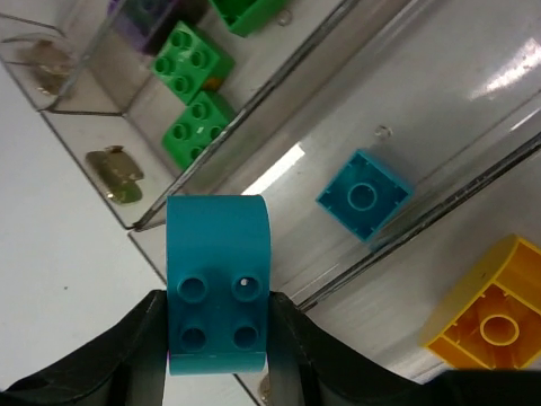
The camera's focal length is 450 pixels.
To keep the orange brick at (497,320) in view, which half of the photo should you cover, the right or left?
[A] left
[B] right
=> A
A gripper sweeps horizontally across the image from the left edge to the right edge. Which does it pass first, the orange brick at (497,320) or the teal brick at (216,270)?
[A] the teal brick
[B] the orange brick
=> A
